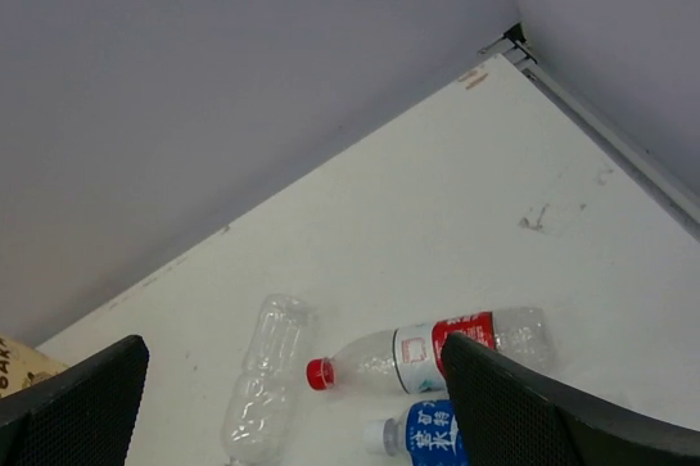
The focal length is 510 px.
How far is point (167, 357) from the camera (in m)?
0.693
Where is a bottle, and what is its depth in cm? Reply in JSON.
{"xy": [389, 361], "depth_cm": 45.7}
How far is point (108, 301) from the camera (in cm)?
85.9
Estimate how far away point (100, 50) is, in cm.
57.3
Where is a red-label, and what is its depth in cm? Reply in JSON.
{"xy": [478, 326], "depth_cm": 42.6}
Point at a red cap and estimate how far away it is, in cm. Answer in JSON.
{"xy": [319, 369], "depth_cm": 50.8}
